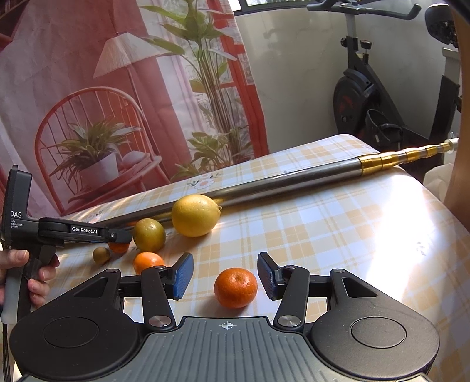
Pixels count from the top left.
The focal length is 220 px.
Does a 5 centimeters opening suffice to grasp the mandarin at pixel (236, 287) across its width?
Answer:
Yes.
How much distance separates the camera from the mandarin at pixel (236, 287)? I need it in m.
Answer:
0.179 meters.
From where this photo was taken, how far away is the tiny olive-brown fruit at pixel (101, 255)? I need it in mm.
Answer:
292 millimeters.
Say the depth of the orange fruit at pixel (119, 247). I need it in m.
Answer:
0.296 meters.
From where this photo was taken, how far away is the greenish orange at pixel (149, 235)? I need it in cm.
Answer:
27.5 centimeters.
